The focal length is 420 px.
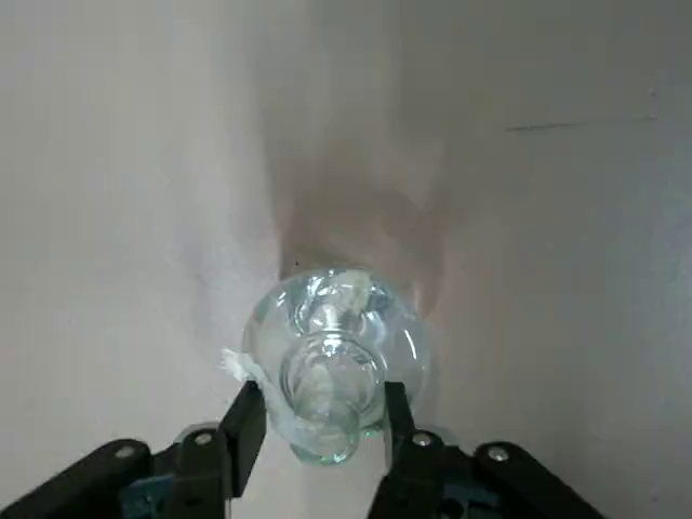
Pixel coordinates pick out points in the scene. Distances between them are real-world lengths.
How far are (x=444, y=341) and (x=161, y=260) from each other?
150 mm

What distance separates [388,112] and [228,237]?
0.095m

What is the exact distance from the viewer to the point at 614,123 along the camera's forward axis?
0.179 meters

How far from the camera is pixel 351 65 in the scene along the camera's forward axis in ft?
0.582

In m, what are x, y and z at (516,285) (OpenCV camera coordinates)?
(0.083, 0.010, 0.205)

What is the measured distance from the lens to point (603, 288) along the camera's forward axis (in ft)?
0.667

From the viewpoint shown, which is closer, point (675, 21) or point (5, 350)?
point (675, 21)

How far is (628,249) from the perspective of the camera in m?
0.196

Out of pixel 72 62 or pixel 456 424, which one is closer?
pixel 72 62

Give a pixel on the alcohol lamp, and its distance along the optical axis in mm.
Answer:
[332, 363], 158 mm

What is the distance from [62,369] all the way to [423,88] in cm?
24.4

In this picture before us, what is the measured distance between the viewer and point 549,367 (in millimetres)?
219

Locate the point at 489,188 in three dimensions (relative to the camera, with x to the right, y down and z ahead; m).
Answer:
(0.064, -0.035, 0.191)

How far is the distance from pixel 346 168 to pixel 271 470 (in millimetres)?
185

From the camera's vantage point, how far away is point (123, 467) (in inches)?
3.79

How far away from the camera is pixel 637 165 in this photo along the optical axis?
0.184 meters

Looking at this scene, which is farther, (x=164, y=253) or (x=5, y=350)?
(x=5, y=350)

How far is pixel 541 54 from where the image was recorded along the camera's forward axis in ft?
0.564
